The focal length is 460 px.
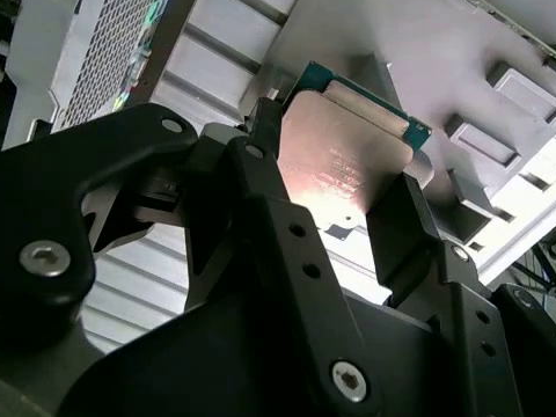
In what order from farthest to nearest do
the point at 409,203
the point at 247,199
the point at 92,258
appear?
1. the point at 409,203
2. the point at 247,199
3. the point at 92,258

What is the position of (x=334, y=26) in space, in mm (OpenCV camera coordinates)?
(38, -123, 303)

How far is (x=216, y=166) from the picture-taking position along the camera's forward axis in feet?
0.357

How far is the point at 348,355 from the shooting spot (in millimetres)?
66

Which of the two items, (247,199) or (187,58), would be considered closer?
(247,199)

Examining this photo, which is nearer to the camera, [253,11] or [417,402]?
[417,402]

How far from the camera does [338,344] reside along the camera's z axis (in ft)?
0.220

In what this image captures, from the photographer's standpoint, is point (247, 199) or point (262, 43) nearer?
point (247, 199)

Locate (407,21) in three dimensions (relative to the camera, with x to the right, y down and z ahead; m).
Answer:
(0.086, -0.125, 0.298)

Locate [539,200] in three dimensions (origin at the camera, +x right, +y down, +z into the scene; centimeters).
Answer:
(22.3, -0.6, 38.1)

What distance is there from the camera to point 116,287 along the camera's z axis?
47.4 cm

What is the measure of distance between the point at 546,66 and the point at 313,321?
1.049ft

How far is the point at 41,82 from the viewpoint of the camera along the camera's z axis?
0.167 metres

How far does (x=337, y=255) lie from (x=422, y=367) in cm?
35.2

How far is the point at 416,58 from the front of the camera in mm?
311

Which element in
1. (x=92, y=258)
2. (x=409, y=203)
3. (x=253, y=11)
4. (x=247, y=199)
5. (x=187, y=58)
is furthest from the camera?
(x=187, y=58)

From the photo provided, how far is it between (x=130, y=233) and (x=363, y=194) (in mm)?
78

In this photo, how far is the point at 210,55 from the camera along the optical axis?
0.327 metres

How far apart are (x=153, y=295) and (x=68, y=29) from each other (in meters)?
0.359

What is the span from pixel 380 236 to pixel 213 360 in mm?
90

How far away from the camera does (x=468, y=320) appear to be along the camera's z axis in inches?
3.48

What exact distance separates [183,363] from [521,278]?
1.712m

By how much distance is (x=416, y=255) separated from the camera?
0.414 feet
